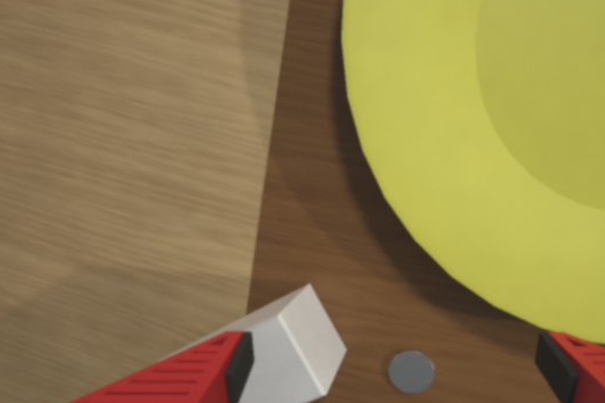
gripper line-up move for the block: Left: 4.1 centimetres; down: 4.3 centimetres
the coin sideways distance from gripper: Right: 1.9 centimetres
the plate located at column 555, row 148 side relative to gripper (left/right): Right
